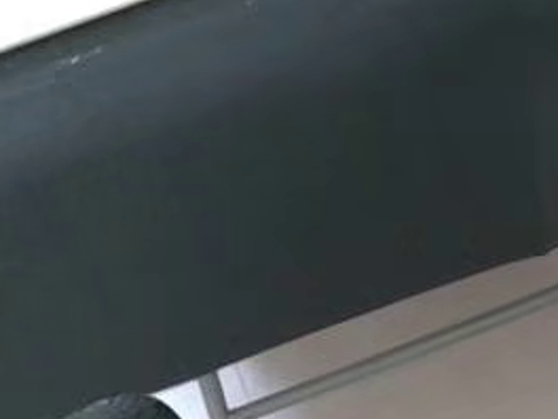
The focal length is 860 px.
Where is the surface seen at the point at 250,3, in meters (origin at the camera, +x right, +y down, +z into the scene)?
(-0.008, -0.065, 0.292)

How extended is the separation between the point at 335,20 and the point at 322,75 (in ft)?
0.06

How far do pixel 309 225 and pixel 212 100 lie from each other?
6.8 centimetres

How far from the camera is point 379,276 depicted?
1.202ft

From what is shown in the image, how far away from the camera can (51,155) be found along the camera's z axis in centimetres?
30.5

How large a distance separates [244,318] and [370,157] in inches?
3.77

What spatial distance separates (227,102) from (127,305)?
0.10 metres

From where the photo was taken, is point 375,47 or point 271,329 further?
point 271,329

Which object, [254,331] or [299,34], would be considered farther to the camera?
[254,331]

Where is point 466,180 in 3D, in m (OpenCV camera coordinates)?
(0.074, -0.011, 0.338)

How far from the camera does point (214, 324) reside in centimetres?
37.0

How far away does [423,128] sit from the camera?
31.7 centimetres

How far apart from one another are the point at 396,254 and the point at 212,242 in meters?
0.08

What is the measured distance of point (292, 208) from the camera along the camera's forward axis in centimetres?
33.3

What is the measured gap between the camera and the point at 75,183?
31.2cm

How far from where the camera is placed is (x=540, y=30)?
29.8 centimetres

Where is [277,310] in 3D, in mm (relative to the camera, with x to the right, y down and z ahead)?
(0, 43, 371)

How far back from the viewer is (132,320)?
1.182 ft

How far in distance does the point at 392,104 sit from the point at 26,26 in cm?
12.1

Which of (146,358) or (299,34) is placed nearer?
(299,34)

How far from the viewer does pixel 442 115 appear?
0.32m
